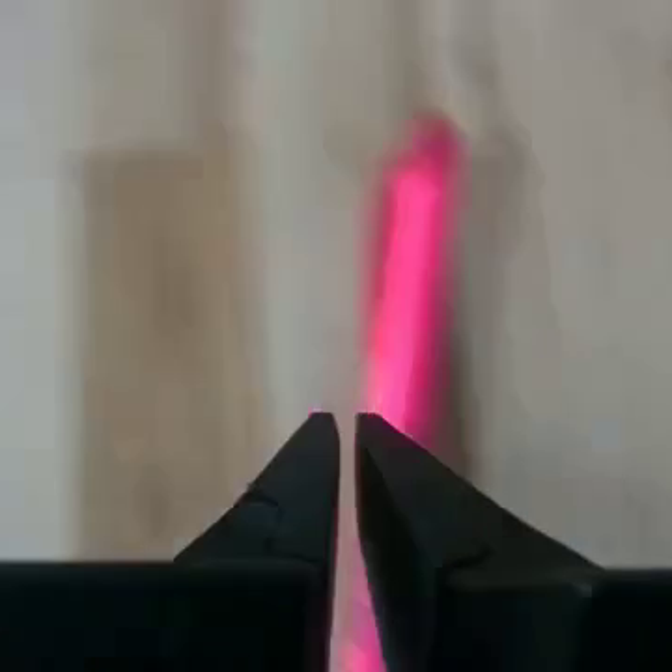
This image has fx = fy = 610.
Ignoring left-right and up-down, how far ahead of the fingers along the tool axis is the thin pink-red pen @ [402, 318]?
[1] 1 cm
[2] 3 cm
2
